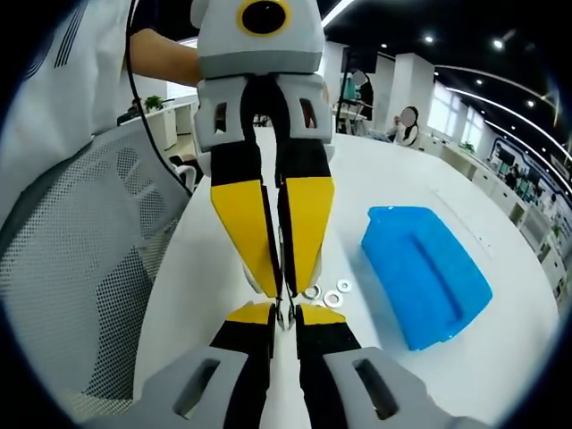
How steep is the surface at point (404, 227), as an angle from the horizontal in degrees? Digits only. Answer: 85
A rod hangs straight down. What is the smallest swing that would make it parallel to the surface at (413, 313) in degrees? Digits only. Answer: 2
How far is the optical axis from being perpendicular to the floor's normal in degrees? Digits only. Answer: 37
